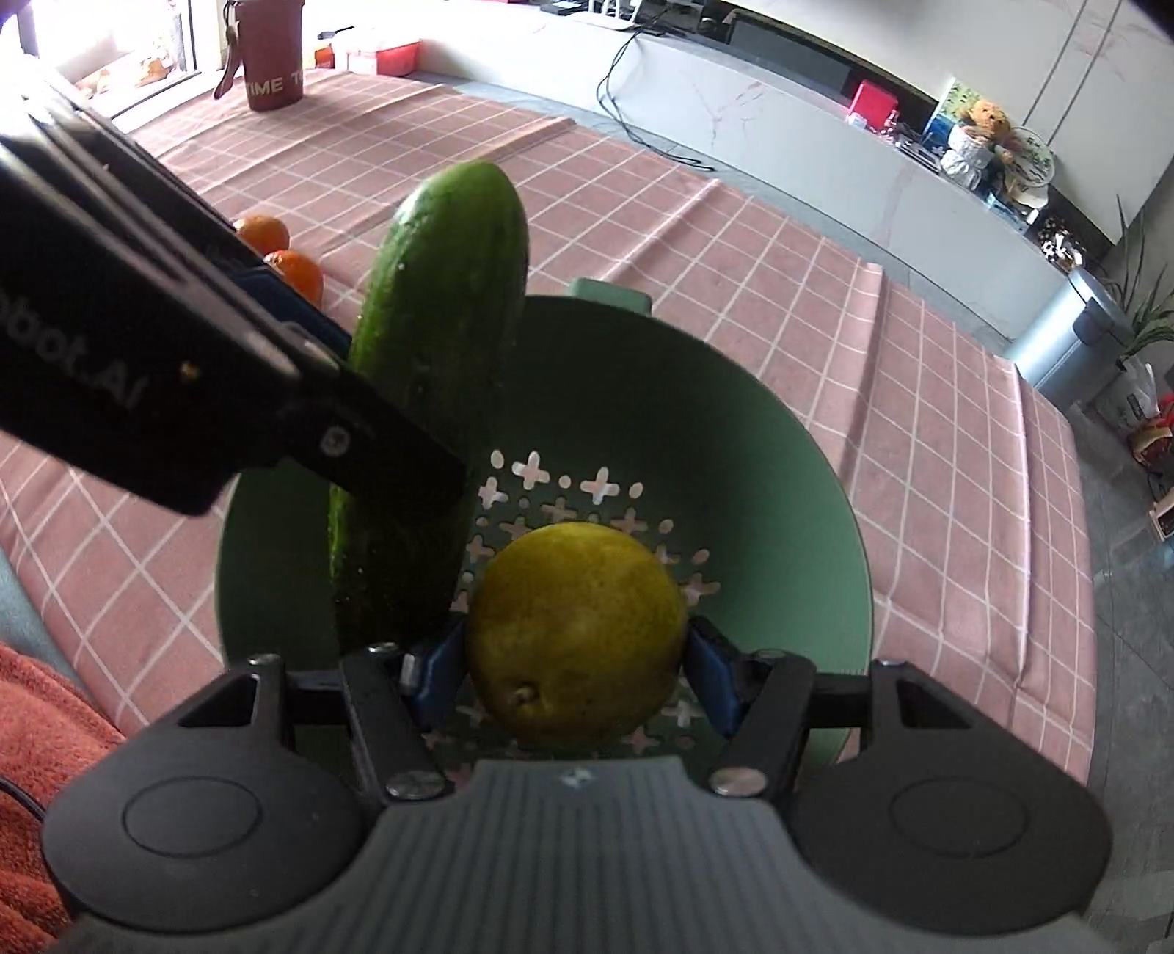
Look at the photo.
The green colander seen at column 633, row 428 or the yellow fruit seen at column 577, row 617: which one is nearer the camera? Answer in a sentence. Out of the green colander seen at column 633, row 428 and the yellow fruit seen at column 577, row 617, closest to the camera is the yellow fruit.
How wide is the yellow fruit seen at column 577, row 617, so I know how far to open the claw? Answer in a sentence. The span of the yellow fruit seen at column 577, row 617 from edge to edge is 5.2cm.
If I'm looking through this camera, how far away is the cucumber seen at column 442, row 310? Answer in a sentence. The estimated depth of the cucumber seen at column 442, row 310 from the camera is 10.7cm.
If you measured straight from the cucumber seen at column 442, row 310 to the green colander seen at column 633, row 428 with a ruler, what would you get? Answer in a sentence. The distance from the cucumber seen at column 442, row 310 to the green colander seen at column 633, row 428 is 13.4cm.
